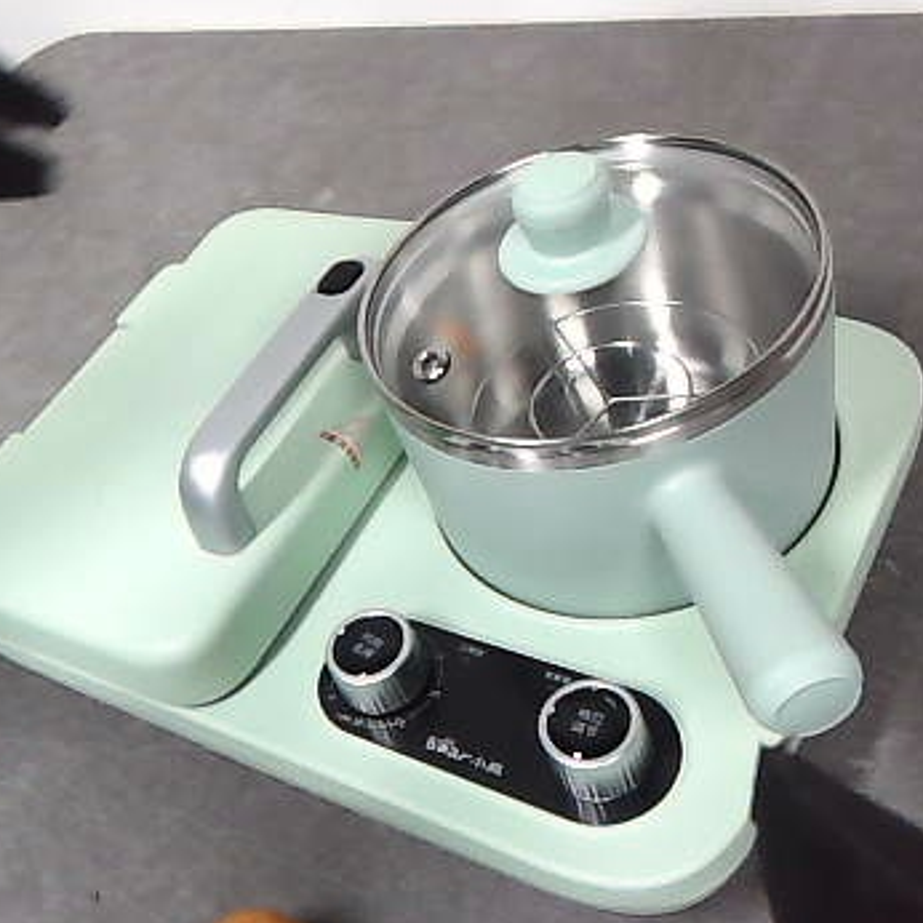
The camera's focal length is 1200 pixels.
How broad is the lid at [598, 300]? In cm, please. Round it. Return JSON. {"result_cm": 10}
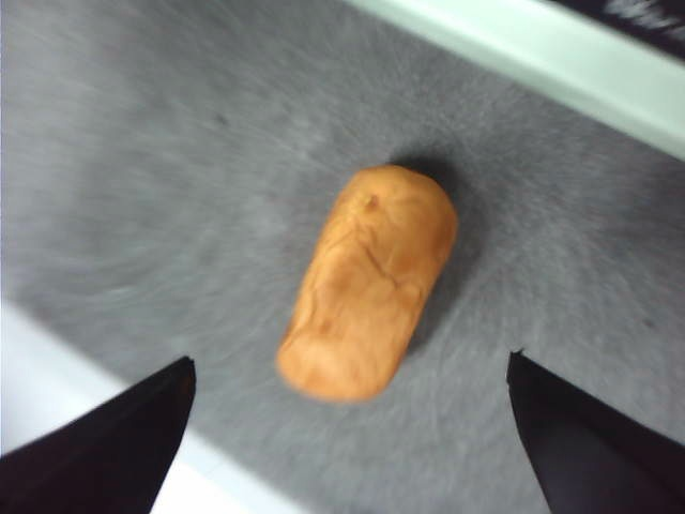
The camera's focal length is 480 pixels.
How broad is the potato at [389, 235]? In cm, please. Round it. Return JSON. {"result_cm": 4}
